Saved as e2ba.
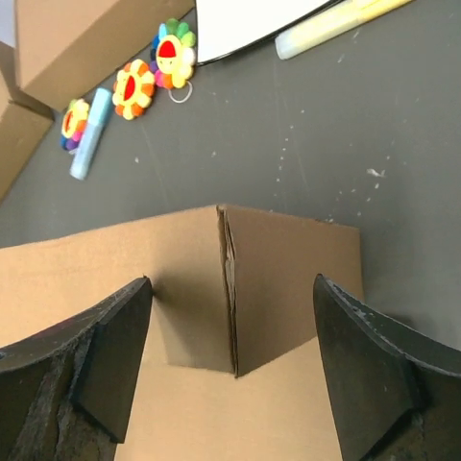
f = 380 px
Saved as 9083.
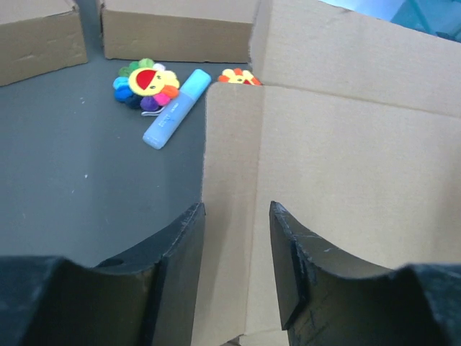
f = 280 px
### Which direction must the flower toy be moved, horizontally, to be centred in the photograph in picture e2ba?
right

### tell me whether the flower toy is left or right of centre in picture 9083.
left

